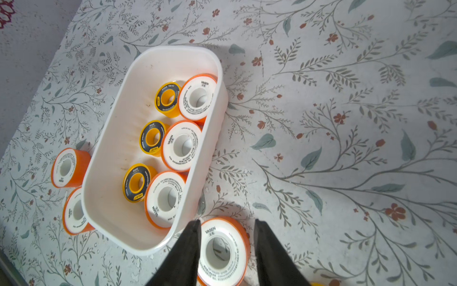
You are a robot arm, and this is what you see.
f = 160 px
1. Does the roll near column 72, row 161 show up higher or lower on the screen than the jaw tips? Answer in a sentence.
The roll near column 72, row 161 is higher in the picture.
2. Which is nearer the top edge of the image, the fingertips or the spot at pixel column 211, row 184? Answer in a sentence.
The spot at pixel column 211, row 184 is nearer the top of the image than the fingertips.
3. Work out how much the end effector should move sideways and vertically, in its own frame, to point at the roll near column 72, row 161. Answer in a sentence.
Aligning the claw with the roll near column 72, row 161 in gripper coordinates takes 11.8 inches to the left and 3.3 inches down.
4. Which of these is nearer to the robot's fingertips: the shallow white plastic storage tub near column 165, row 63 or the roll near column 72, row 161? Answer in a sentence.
The shallow white plastic storage tub — that one's closer.
